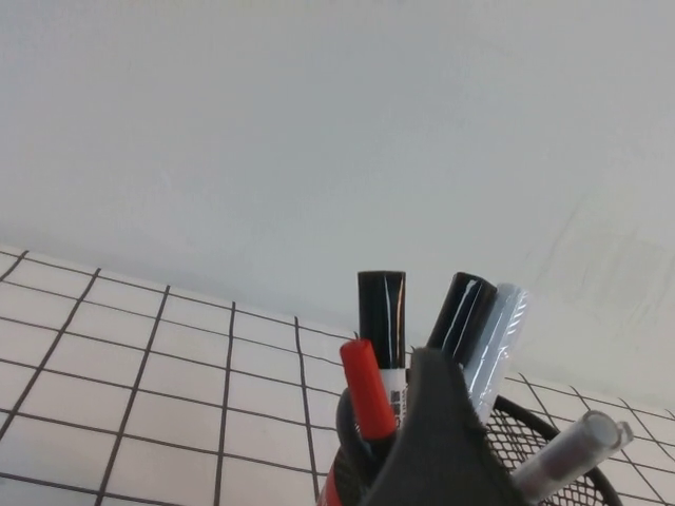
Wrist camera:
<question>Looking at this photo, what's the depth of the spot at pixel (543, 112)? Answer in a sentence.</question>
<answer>The distance between the lens and the spot at pixel (543, 112) is 18.0 inches.</answer>
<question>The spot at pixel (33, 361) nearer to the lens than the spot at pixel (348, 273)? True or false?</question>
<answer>true</answer>
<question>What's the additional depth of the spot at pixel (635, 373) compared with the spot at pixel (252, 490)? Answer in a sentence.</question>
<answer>The spot at pixel (635, 373) sits deeper in the scene than the spot at pixel (252, 490), by 9.4 inches.</answer>
